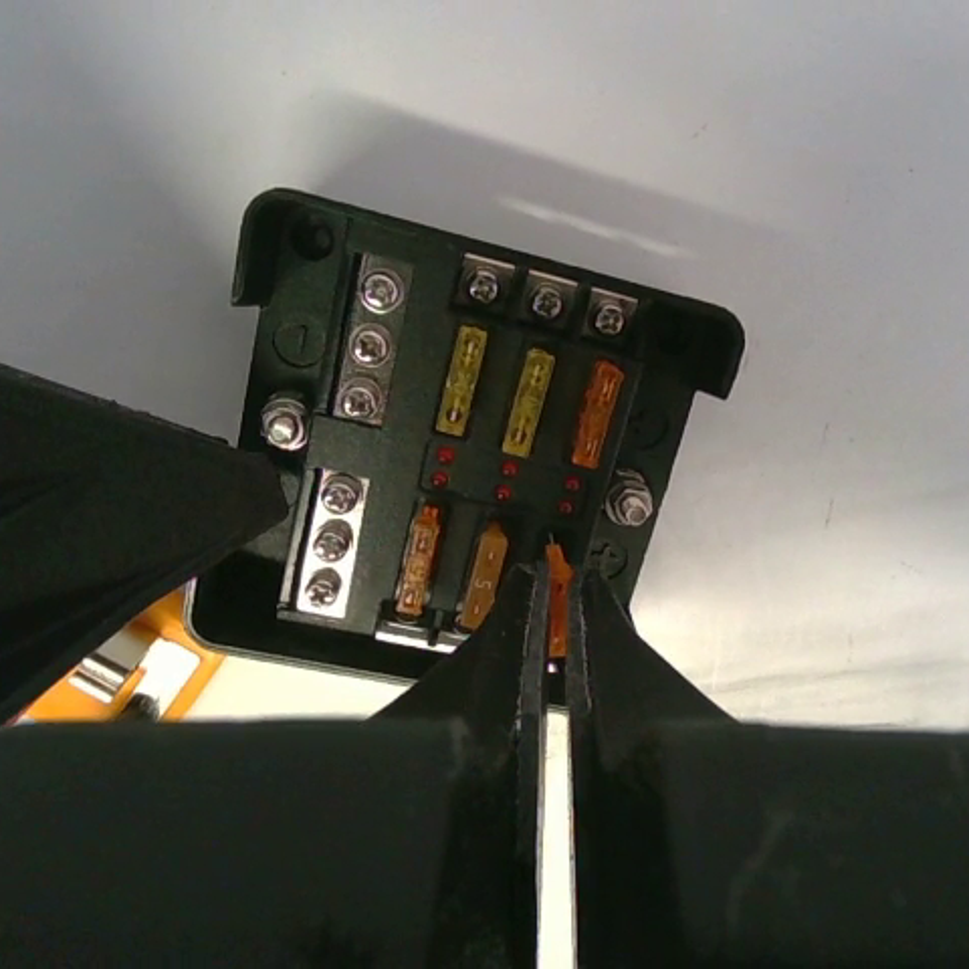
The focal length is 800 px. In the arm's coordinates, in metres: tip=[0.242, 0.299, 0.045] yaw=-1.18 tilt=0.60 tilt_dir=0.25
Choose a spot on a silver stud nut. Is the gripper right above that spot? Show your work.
Silver stud nut: at (281, 412)
Going straight down, the gripper lands at: (534, 525)
Gap right in the picture ≈ -0.047 m
Gap up in the picture ≈ 0.032 m
Picture right, in the arm's axes = (cos(yaw), sin(yaw)) = (cos(-1.18), sin(-1.18)) = (0.381, -0.925)
Picture up, in the arm's axes = (-sin(yaw), cos(yaw)) = (0.925, 0.381)
Move = gap right · picture right + gap up · picture up = -0.047 · (0.381, -0.925) + 0.032 · (0.925, 0.381) = (0.012, 0.056) m
New position = tip + move = (0.242, 0.299) + (0.012, 0.056) = (0.254, 0.355) m
Length of the move = √(0.012² + 0.056²) = 0.057 m
Lined up (within 0.02 m)? 0.057 ≥ 0.02, so no
